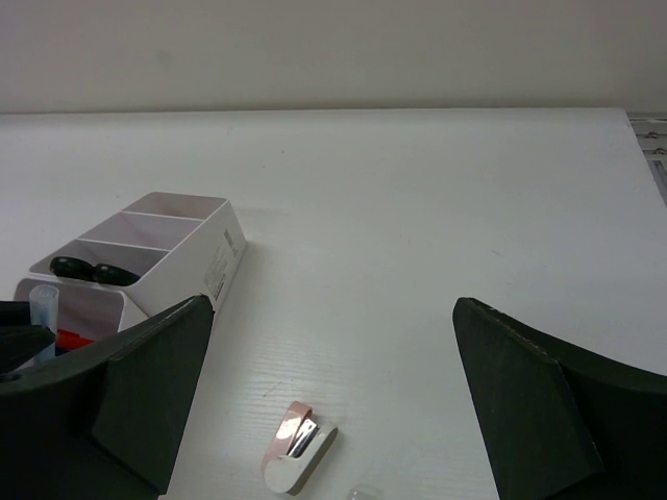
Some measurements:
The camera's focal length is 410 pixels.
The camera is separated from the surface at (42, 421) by 65 mm.
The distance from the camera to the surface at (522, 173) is 477 mm.
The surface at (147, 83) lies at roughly 602 mm from the camera.
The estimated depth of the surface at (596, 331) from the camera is 359 mm.
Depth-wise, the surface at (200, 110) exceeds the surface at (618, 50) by 154 mm.
